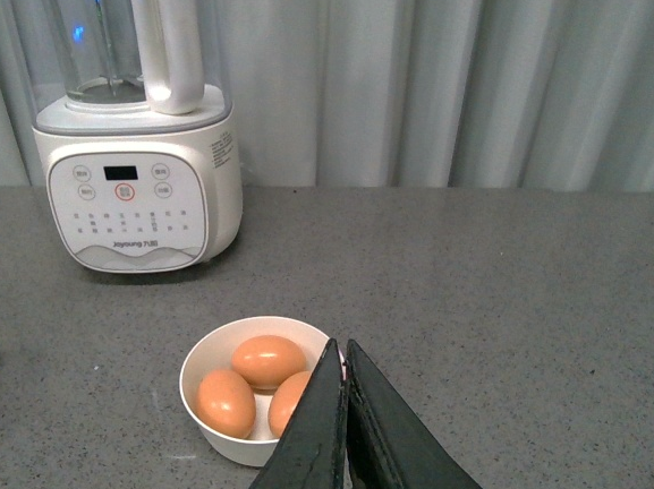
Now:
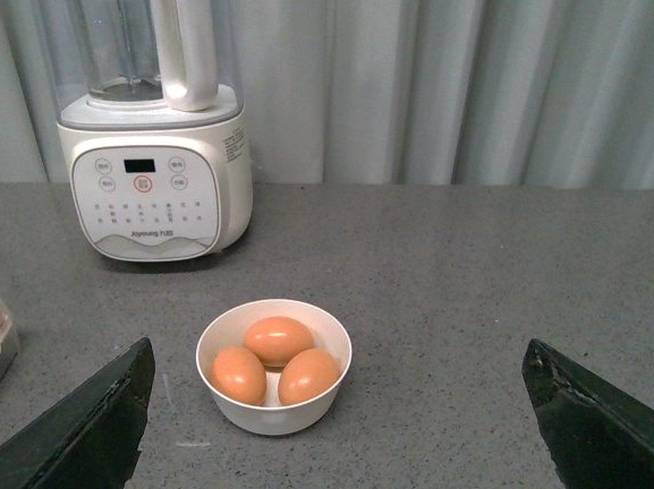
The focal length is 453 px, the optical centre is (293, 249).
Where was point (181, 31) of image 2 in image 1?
[164, 29]
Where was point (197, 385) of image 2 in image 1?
[182, 410]
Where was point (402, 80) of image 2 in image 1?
[398, 80]
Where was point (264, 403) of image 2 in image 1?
[253, 431]
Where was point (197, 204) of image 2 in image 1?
[183, 212]
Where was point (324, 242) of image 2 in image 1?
[317, 250]
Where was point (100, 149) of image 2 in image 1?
[78, 156]
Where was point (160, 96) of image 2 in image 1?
[143, 98]
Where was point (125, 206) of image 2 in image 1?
[106, 215]
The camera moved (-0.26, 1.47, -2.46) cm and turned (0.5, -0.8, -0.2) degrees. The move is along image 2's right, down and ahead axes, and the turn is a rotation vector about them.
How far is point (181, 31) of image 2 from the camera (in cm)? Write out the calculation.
Same point in image 1: (164, 29)
Lens distortion: small
Without the rotation = (164, 29) rotated by (-0.5, 0.8, 0.2) degrees = (172, 34)
Parallax in x = 172 − 181 = -9 px, too small to triangulate
Depth ≈ 42.0 cm
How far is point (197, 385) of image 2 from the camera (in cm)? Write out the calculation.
Same point in image 1: (182, 410)
Lens distortion: small
Without the rotation = (182, 410) rotated by (-0.5, 0.8, 0.2) degrees = (188, 414)
Parallax in y = 414 − 385 = 29 px
Pixels from centre = 414 − 249 = 165 px
Depth = (focal length × move down − pixels from centre × move ahead) / parallax = (453 × 1.47 − 165 × (-2.46)) / 29 = (665.91 − (-405.9)) / 29 = 1071.81 / 29 = 37.0 cm
